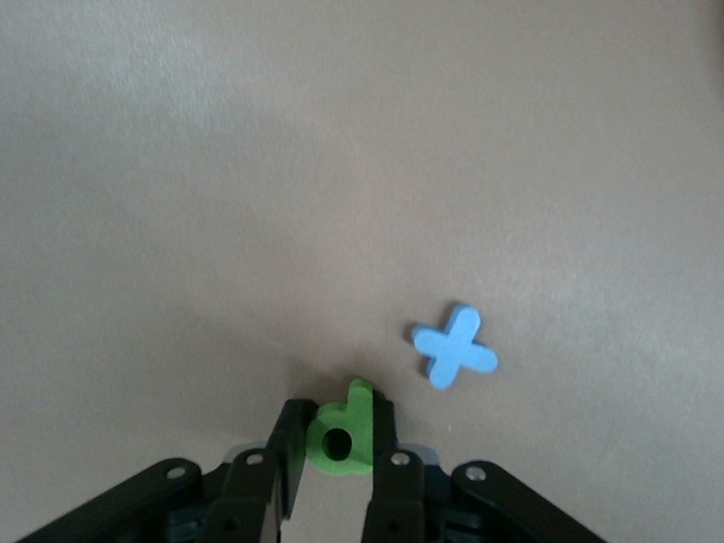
Input: What's the distance from my viewpoint to point (377, 472) (centimetres)? Tell me briefly.
Output: The z-distance from the camera to point (377, 472) is 11.5 cm.
Input: What's the distance from my viewpoint to point (463, 320) (centimetres)? Tell me briefly.
Output: The z-distance from the camera to point (463, 320) is 14.8 cm.
Input: What's the distance from my viewpoint to point (451, 106) (centimetres)? Tell me briefly.
Output: The z-distance from the camera to point (451, 106) is 14.7 cm.
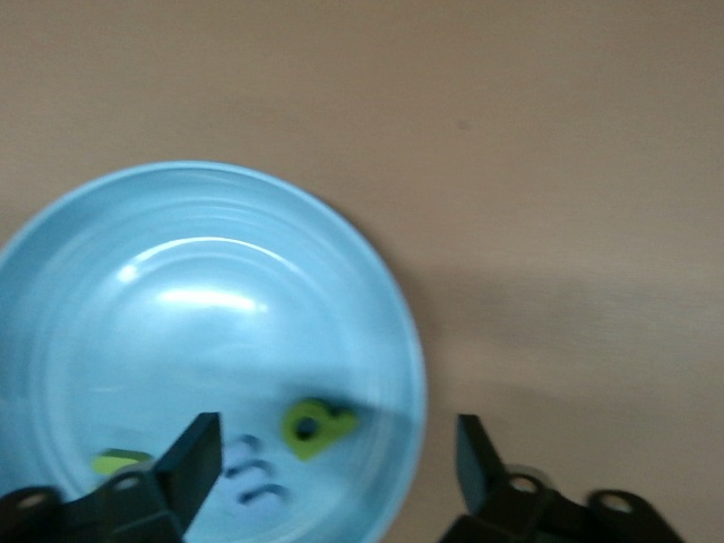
Input: What's the distance from my viewpoint to point (629, 196) (centimetres)? Tell me briefly.
Output: The z-distance from the camera to point (629, 196) is 21.3 cm.
Input: What's the distance from my viewpoint to point (600, 483) (centimetres)? Tell me briefly.
Output: The z-distance from the camera to point (600, 483) is 21.2 cm.
Input: What's the distance from my viewpoint to point (408, 61) (centimetres)? Tell me briefly.
Output: The z-distance from the camera to point (408, 61) is 21.3 cm.
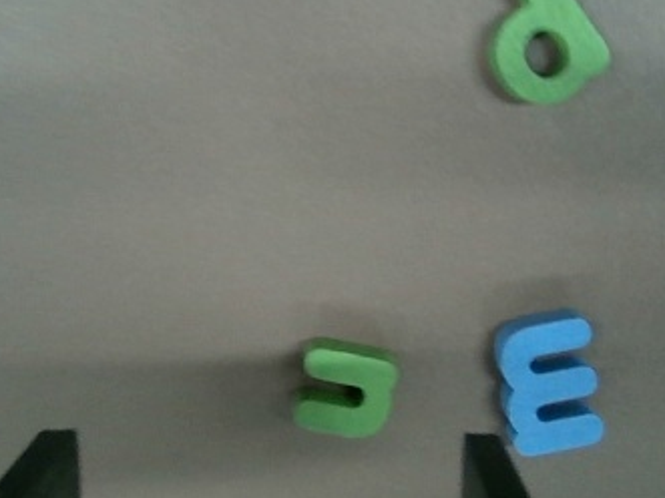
Input: What's the distance from my viewpoint to point (360, 169) (centimetres)? Tell me briefly.
Output: The z-distance from the camera to point (360, 169) is 19.5 cm.
Input: What's the distance from my viewpoint to point (163, 450) (centimetres)? Tell me briefly.
Output: The z-distance from the camera to point (163, 450) is 21.4 cm.
Input: What's the distance from my viewpoint to point (161, 213) (centimetres)? Tell me briefly.
Output: The z-distance from the camera to point (161, 213) is 19.7 cm.
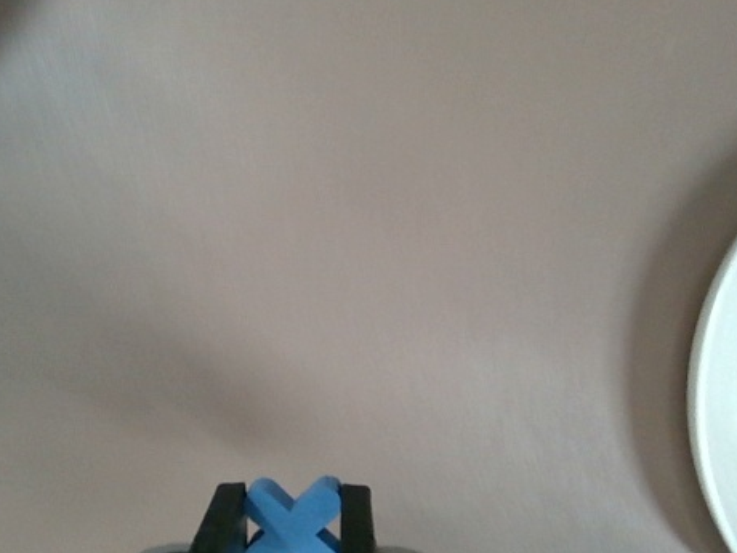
Input: What's the distance from my viewpoint to point (479, 294) (centimetres)? Tell me briefly.
Output: The z-distance from the camera to point (479, 294) is 22.2 cm.
Input: What's the distance from my viewpoint to point (473, 339) (centimetres)? Tell me briefly.
Output: The z-distance from the camera to point (473, 339) is 22.2 cm.
Input: What's the distance from my viewpoint to point (608, 63) (centimetres)? Tell me briefly.
Output: The z-distance from the camera to point (608, 63) is 22.9 cm.
